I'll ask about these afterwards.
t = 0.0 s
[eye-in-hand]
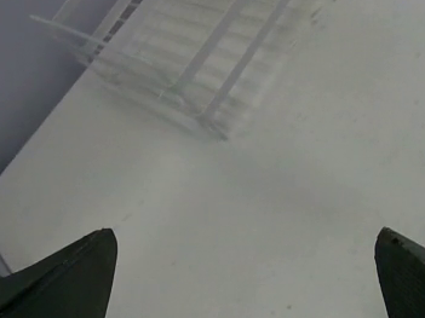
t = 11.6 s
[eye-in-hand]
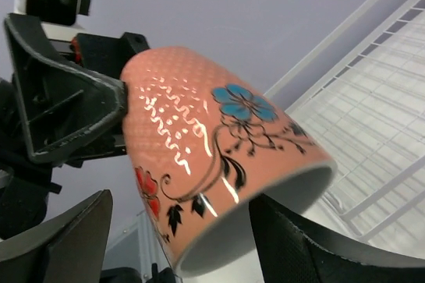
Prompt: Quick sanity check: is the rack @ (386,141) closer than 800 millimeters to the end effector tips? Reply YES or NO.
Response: YES

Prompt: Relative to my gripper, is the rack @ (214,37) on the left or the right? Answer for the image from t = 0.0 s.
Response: Left, judging by the image.

